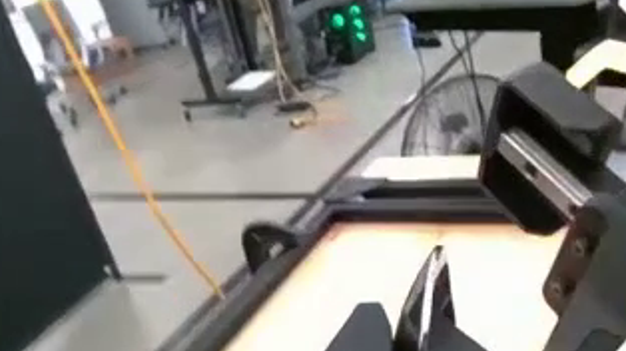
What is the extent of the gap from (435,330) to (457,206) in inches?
24.82

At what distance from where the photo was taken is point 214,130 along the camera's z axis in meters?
4.54

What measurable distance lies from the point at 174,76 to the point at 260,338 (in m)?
5.20

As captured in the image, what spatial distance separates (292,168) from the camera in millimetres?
3480

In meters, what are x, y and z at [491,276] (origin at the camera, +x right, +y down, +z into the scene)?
(0.166, 0.094, 0.594)

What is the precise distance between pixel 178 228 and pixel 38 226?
838mm

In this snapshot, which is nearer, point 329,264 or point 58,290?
point 329,264

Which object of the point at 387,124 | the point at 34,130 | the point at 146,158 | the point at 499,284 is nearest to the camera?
the point at 499,284

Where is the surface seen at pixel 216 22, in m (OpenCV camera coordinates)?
(-0.753, -1.185, 5.140)

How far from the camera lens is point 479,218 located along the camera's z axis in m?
0.69

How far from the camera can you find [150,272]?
9.255 ft

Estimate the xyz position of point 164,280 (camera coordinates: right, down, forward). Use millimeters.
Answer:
(-624, 443, 2711)

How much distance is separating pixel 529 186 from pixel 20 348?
2.43 metres

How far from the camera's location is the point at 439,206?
716mm

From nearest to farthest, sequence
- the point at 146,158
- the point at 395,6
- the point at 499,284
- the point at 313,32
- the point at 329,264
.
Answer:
1. the point at 499,284
2. the point at 329,264
3. the point at 395,6
4. the point at 146,158
5. the point at 313,32

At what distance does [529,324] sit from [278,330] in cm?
22.6

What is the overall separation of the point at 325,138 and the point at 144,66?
97.99 inches

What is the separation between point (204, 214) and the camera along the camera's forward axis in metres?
3.27

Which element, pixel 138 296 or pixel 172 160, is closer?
pixel 138 296

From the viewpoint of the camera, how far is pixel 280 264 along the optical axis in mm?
693

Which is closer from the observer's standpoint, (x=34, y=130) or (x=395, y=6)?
(x=395, y=6)

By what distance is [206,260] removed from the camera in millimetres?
2794

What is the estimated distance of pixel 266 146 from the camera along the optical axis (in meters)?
3.94
